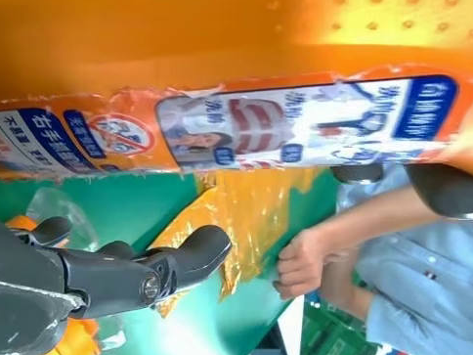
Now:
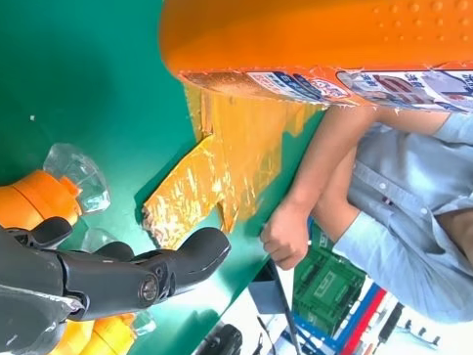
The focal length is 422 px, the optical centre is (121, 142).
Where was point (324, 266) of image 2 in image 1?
[333, 333]
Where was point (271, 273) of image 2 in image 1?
[276, 340]
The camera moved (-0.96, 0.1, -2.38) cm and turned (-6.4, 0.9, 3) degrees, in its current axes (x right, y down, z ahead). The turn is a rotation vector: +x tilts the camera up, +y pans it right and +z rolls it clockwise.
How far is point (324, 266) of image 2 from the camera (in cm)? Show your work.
Same point in image 1: (333, 333)
Lens distortion: small
Without the rotation = (333, 333) rotated by (6.4, -0.9, -3) degrees = (324, 267)
Shift in y = 267 - 266 = 1 px, too small to triangulate
Depth by eye ~ 249.4 cm
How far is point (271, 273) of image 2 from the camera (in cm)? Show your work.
Same point in image 1: (276, 340)
Lens distortion: small
Without the rotation = (276, 340) rotated by (6.4, -0.9, -3) degrees = (270, 277)
Shift in y = 277 - 273 = 4 px, too small to triangulate
Depth by eye ~ 81.9 cm
